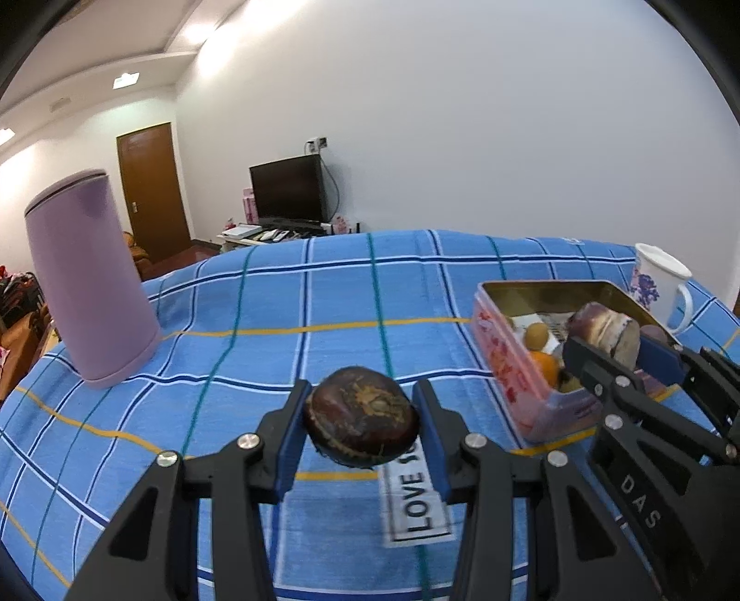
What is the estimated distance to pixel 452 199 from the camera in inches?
49.62

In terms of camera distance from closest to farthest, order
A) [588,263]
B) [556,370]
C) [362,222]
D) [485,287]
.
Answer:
[556,370], [485,287], [588,263], [362,222]

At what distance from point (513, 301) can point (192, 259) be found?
12.887 ft

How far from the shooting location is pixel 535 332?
0.742 feet

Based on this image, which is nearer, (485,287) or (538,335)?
(538,335)

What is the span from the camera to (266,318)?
0.298 meters

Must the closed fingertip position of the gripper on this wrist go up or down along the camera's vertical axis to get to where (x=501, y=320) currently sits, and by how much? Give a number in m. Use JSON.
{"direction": "up", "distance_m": 0.032}

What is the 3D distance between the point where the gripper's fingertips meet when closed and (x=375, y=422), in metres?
0.040

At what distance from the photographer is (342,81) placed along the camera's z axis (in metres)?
1.248

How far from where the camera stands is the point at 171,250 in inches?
138.57

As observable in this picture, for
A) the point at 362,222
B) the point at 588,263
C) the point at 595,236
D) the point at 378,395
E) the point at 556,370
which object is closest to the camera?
the point at 378,395

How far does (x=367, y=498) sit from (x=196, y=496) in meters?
0.105

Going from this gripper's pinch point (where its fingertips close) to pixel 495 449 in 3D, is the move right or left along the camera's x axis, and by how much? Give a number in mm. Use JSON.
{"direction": "right", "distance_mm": 40}

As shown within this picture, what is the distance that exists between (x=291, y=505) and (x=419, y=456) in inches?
3.30

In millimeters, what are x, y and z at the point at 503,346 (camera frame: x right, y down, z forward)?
(109, 23, 198)

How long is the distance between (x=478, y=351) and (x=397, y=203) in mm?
1383

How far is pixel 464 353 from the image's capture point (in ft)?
0.794

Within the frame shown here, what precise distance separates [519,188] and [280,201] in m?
1.541

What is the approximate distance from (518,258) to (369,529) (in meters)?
0.333

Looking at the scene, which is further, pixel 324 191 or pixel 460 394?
pixel 324 191

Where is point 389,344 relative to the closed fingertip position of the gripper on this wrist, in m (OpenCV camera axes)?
(0.025, -0.009, 0.133)

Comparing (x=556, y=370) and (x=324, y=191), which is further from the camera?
(x=324, y=191)

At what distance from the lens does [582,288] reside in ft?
0.849

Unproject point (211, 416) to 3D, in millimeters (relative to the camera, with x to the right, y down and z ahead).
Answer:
(-119, 79, 192)

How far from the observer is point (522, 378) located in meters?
0.169

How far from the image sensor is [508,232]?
3.785 ft

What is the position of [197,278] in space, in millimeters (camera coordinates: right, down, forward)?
(-221, -51, 332)
